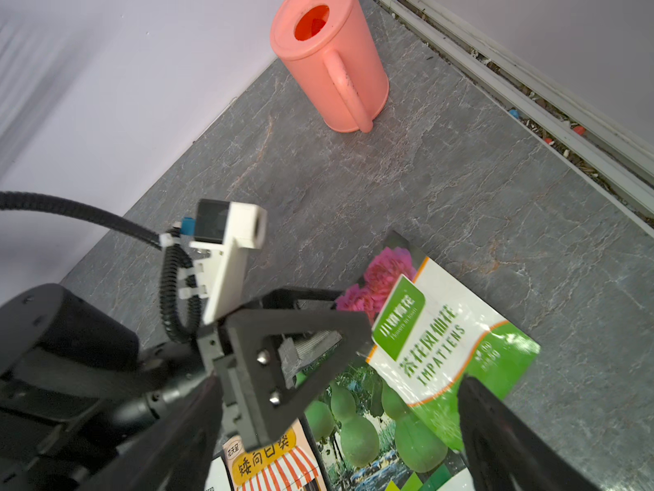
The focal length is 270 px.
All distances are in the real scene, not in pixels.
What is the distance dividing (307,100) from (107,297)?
486 millimetres

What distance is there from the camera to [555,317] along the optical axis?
0.209 metres

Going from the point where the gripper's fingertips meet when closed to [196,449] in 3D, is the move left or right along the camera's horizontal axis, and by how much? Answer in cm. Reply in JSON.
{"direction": "left", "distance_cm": 4.4}

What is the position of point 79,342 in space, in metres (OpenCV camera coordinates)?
(-0.116, 0.042, 0.134)

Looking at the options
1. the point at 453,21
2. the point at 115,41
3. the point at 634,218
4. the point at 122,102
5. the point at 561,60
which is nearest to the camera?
the point at 634,218

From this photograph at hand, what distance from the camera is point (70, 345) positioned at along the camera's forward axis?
0.431 feet

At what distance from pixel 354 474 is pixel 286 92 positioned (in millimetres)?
461

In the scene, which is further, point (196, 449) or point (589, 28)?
point (589, 28)

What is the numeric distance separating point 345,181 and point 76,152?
466mm

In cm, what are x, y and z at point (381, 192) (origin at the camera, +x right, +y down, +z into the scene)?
(6.3, -5.5, 30.6)

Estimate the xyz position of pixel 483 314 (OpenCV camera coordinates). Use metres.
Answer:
(0.128, 0.052, 0.220)

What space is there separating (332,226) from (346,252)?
0.037 metres

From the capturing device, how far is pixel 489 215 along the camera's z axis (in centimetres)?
24.8

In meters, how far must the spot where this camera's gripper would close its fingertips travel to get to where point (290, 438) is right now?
0.227

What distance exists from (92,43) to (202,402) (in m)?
0.508

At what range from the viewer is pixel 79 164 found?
1.590ft

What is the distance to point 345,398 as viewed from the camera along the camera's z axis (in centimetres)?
26.4

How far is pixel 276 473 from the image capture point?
0.904ft

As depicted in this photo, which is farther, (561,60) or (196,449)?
(561,60)

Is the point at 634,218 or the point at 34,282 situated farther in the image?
the point at 34,282

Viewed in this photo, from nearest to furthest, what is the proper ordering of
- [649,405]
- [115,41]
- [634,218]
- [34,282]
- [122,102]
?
[649,405] → [634,218] → [115,41] → [122,102] → [34,282]

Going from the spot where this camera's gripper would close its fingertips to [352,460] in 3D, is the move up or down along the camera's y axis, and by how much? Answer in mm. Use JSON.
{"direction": "down", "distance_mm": 129}

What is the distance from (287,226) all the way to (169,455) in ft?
0.964

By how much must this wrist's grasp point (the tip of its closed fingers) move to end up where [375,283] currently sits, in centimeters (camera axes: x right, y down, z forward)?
(4.1, -1.7, 15.4)

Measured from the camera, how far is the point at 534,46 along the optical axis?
0.259 metres

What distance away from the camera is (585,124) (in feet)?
0.758

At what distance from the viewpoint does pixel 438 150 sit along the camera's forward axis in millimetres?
287
